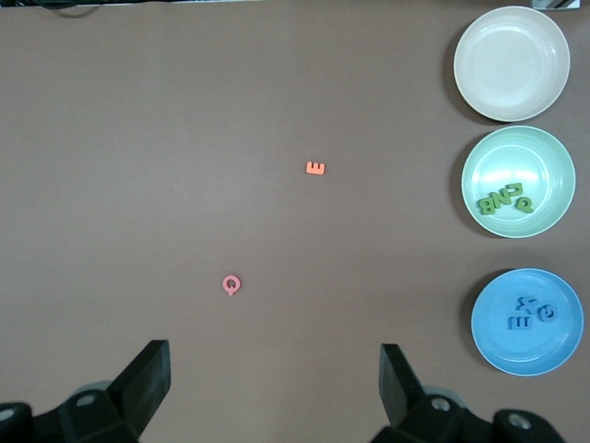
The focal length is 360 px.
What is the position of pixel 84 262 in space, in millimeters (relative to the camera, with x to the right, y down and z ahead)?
(-417, 72, 692)

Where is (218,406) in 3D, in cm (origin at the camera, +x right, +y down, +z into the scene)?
(-15.4, 35.3, 69.4)

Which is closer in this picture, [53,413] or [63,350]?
[53,413]

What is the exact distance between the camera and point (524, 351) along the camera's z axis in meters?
0.662

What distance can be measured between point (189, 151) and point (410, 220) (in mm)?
434

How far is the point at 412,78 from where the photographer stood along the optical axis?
65.2 centimetres

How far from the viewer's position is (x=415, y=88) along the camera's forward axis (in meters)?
0.652

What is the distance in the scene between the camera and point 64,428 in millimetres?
95

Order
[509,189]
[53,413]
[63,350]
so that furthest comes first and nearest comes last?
[63,350]
[509,189]
[53,413]

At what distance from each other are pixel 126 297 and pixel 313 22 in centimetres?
63.0

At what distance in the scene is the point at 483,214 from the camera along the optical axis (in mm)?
648

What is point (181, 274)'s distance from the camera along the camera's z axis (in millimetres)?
686

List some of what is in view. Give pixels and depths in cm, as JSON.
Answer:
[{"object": "green plate", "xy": [515, 157], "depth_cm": 64.4}, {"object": "blue plate", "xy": [502, 345], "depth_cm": 66.2}]

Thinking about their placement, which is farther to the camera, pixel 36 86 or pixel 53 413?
pixel 36 86

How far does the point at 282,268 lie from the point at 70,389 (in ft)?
1.608

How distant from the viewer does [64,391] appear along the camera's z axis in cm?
70.5

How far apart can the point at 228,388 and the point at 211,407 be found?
0.170ft

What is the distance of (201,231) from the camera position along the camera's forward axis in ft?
2.232
